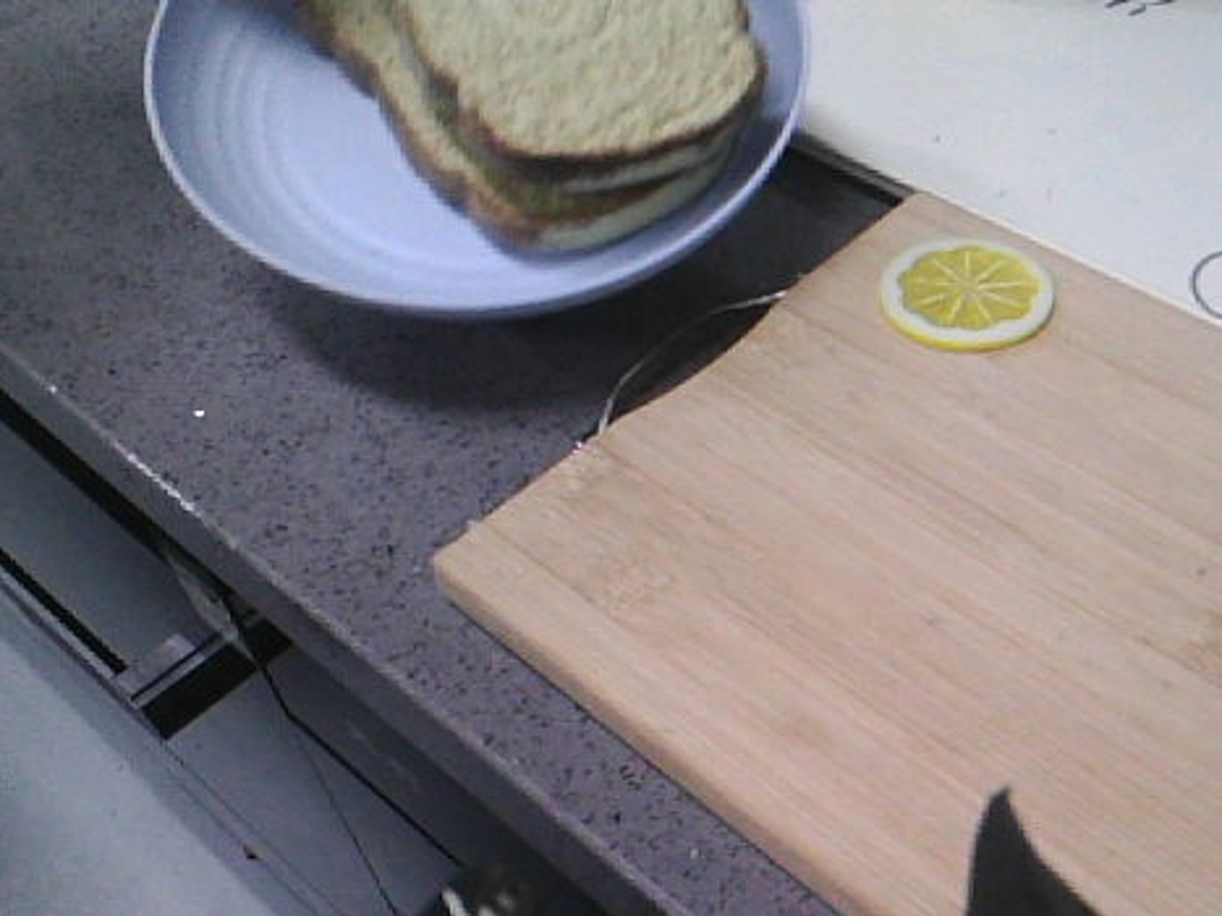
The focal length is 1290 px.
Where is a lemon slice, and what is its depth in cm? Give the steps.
Pixel: (964, 294)
Edge pixels: (880, 294), (1053, 294)
Apparent span = 1053 − 880 = 173 px
Physical span ≈ 5.8 cm
Distance from the camera = focal length × physical span ÷ apparent span = 1290 × 5.8 ÷ 173 = 43.2 cm
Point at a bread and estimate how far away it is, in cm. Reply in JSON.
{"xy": [527, 210], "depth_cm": 43.1}
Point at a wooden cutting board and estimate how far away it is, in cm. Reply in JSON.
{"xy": [1126, 569], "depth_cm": 36.4}
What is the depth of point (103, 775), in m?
1.324
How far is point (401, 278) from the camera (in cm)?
44.8
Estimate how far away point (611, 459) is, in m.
0.398
